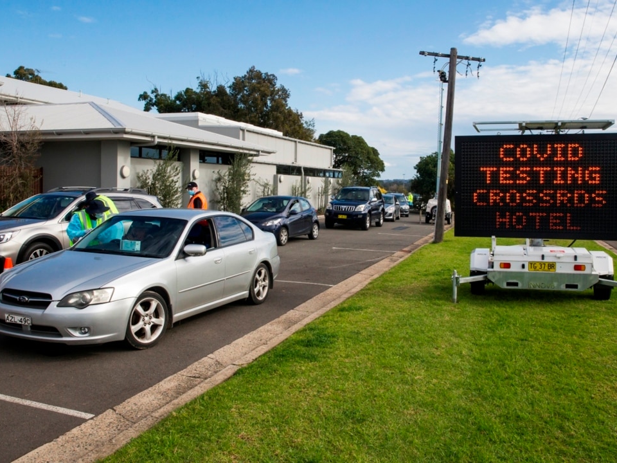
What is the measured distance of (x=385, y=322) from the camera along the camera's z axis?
7.17m

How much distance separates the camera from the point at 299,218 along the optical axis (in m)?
19.0

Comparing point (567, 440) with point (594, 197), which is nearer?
point (567, 440)

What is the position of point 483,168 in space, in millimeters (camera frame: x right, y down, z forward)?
(2470, -884, 8326)

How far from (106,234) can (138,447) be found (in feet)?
13.7

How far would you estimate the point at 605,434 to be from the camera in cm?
404

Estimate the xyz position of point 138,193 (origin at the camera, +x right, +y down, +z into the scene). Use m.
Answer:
(-3.39, -0.76, 11.96)

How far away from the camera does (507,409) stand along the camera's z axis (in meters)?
4.43

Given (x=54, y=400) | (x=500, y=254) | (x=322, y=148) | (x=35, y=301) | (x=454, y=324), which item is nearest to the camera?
(x=54, y=400)

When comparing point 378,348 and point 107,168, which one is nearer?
point 378,348

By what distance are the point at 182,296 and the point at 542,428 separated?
4334 mm

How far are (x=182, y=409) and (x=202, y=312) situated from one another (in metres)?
3.42

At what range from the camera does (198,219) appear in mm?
7779

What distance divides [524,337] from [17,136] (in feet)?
54.6

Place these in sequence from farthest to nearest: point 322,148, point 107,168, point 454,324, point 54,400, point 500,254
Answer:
point 322,148 > point 107,168 > point 500,254 > point 454,324 > point 54,400

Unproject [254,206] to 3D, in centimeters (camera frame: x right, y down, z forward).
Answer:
(-173, -82, 1930)

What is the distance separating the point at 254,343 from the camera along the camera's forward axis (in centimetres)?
675

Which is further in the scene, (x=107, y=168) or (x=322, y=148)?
(x=322, y=148)

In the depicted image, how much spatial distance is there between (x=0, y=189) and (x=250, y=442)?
54.5 ft

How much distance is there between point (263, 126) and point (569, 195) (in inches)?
1946

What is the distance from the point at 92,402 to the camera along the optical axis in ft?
16.1

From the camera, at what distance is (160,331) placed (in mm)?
6651

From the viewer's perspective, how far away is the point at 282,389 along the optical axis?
4.83 m
